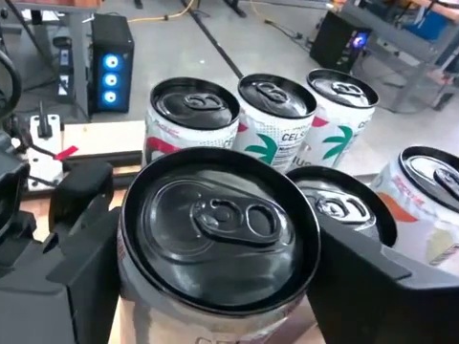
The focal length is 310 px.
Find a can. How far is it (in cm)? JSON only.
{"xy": [276, 100], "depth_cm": 20.3}
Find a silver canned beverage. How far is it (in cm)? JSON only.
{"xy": [435, 191], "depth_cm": 15.9}
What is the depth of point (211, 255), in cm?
7.9
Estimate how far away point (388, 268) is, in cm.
6.4
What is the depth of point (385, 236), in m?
0.139
